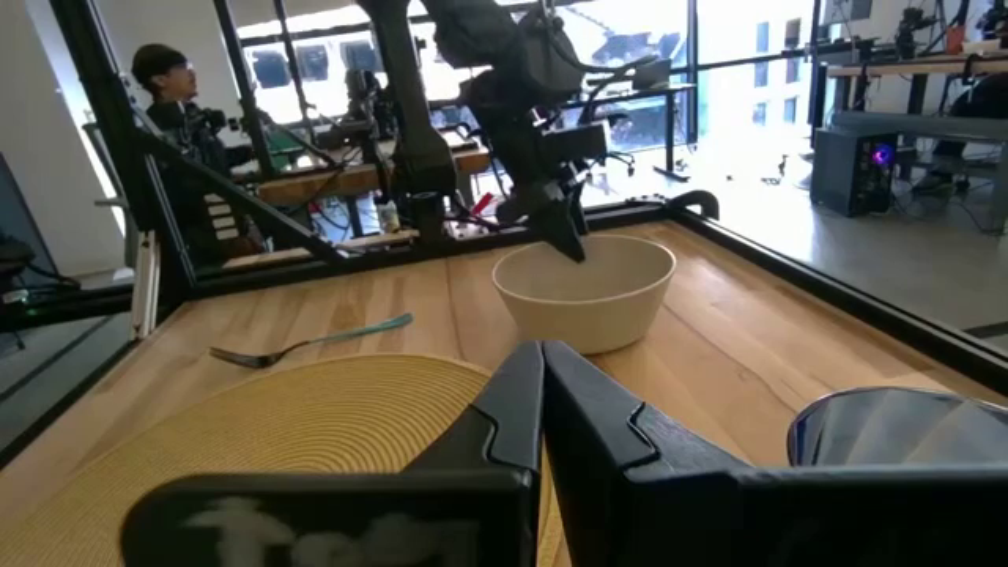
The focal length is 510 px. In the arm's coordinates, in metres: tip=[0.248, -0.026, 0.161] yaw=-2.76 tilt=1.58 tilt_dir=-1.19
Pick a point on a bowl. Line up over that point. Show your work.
Bowl: at (586, 304)
Spot straight below the gripper: below the picture
Offset right in the picture ≈ 0.037 m
Offset up in the picture ≈ 0.281 m
Picture right, in the arm's axes = (cos(yaw), sin(yaw)) = (cos(-2.76), sin(-2.76)) = (-0.928, -0.372)
Picture up, in the arm's axes = (-sin(yaw), cos(yaw)) = (0.372, -0.928)
Move = offset right * picture right + offset up * picture up = 0.037 * (-0.928, -0.372) + 0.281 * (0.372, -0.928) = (0.070, -0.275) m
Target = tip + move = (0.248, -0.026) + (0.070, -0.275) = (0.318, -0.301) m
Length of the move = sqrt(0.070^2 + (-0.275)^2) = 0.284 m
Lined up before moving (within 0.02 m)? 0.284 >= 0.02, so no
